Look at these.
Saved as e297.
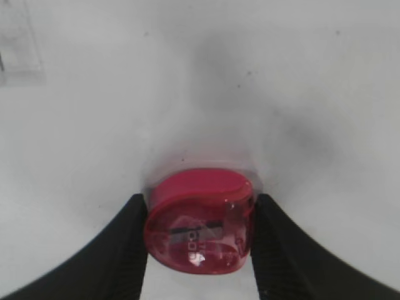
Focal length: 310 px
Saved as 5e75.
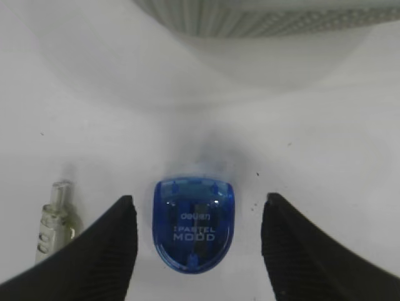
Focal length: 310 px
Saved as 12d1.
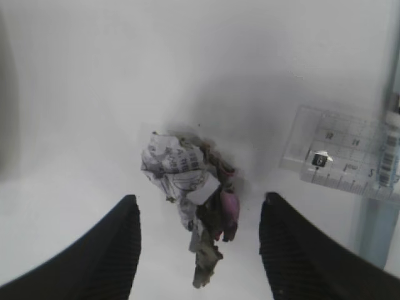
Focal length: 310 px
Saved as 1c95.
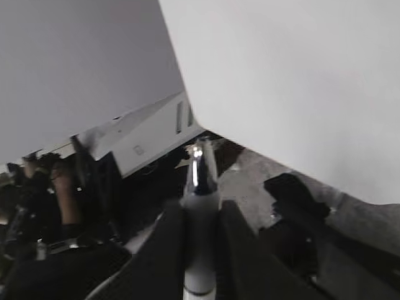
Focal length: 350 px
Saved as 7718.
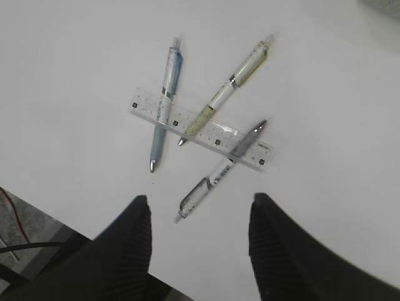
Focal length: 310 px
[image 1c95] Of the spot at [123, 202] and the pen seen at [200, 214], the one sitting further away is the spot at [123, 202].
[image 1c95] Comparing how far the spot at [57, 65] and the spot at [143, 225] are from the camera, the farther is the spot at [143, 225].
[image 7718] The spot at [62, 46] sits 36.1 centimeters from the camera.
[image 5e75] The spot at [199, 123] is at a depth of 15.0 centimeters.
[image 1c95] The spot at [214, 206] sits 10.8 centimeters from the camera.
